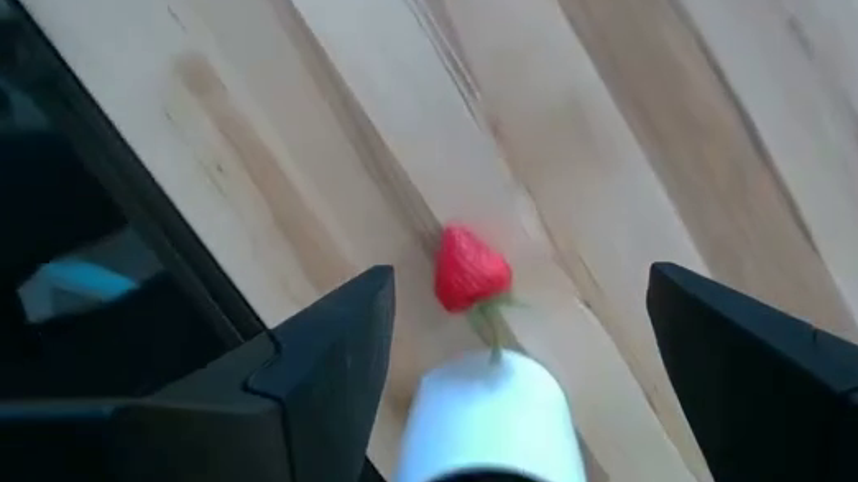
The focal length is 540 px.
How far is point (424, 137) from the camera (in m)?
0.222
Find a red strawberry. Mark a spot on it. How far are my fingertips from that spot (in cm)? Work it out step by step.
Where the fingertips would meet: pixel (532, 281), depth ≈ 10.9 cm
Red strawberry: pixel (472, 275), depth ≈ 20.7 cm
Ahead = object depth - fingertip depth = 20.7 - 10.9 = 9.8 cm
Right of the fingertips ≈ -1.4 cm
Down from the fingertips ≈ 1.4 cm
Straight-line distance = sqrt(ahead^2 + right^2 + down^2) = sqrt(9.8^2 + (-1.4)^2 + 1.4^2) = 10.0 cm
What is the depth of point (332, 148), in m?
0.224
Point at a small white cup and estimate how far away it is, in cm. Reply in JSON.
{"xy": [490, 421], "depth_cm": 18.9}
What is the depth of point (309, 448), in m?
0.065
